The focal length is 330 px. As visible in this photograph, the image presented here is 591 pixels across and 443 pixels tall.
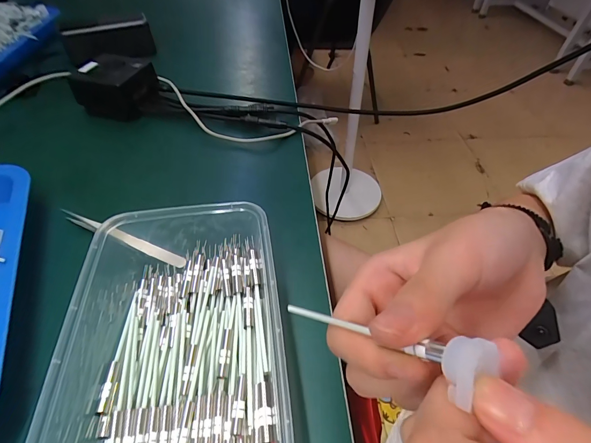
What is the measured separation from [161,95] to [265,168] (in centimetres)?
18.7

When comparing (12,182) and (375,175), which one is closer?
(12,182)

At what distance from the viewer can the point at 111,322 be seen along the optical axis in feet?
0.73

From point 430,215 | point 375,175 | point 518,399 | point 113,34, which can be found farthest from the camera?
point 375,175

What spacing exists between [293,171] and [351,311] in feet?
0.79

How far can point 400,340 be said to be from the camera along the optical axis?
0.344ft

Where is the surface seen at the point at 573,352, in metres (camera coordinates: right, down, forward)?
(0.201, 0.094, 0.238)

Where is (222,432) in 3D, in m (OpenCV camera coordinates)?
(-0.039, 0.112, 0.175)

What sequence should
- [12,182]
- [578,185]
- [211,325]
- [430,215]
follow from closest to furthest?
[211,325] < [578,185] < [12,182] < [430,215]

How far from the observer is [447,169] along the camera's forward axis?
158.0 centimetres

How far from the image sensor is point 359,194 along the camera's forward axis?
1396 mm

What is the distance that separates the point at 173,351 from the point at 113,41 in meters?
0.53

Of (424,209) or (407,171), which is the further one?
(407,171)

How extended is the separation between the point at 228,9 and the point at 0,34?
1.473 ft

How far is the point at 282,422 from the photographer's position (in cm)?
15.0

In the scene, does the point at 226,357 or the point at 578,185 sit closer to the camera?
the point at 226,357

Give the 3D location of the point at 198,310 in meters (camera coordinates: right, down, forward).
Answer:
(-0.066, 0.061, 0.225)

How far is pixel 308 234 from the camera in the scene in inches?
11.98

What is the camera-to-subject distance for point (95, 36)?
50.8cm

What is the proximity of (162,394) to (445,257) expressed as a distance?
17.6cm

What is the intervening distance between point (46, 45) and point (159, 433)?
568 millimetres

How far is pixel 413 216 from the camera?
1.35m

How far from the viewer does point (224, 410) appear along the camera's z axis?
0.599ft
